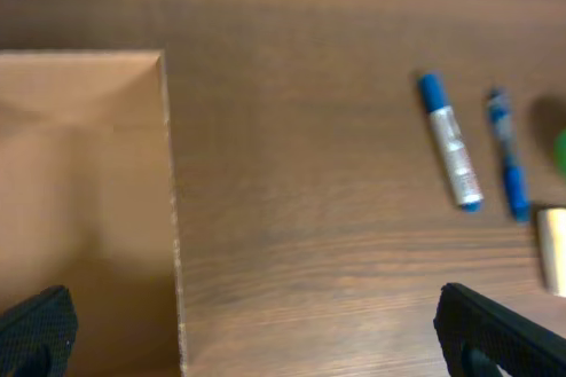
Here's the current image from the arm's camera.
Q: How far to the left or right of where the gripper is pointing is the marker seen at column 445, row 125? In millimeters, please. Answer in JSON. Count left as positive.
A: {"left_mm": -176}
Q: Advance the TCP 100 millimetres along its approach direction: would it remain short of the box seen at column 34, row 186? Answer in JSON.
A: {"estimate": true}
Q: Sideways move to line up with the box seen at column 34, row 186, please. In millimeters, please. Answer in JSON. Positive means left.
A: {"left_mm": 169}
